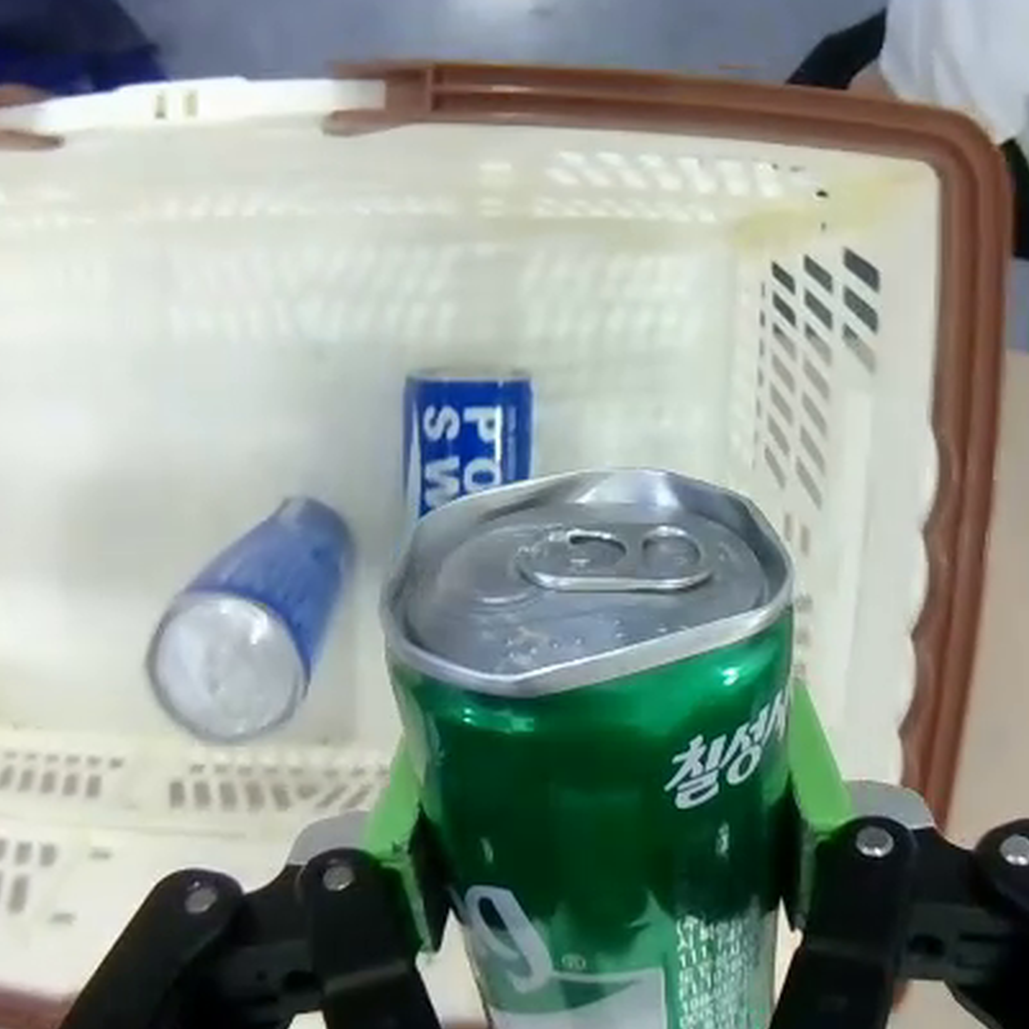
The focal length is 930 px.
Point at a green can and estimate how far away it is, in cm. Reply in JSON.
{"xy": [596, 773], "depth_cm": 10.3}
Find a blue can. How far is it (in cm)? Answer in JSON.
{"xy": [468, 445], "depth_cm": 35.2}
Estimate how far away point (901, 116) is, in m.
0.20
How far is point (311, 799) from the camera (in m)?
0.37
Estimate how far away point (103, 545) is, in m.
0.39
